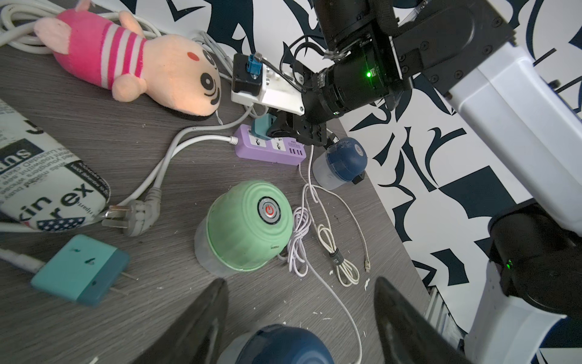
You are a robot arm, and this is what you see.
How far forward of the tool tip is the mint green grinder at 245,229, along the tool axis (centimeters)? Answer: 8.3 centimeters
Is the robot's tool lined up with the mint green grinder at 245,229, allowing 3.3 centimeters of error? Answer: no
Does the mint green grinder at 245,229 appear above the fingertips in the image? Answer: yes
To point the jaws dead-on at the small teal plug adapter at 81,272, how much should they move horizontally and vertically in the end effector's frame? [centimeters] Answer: 17.4 centimeters to the left, 5.2 centimeters down
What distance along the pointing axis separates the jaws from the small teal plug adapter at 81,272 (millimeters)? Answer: 51 millimeters
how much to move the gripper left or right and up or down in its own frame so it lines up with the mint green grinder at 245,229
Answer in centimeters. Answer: 4.7 centimeters to the left, 3.8 centimeters down
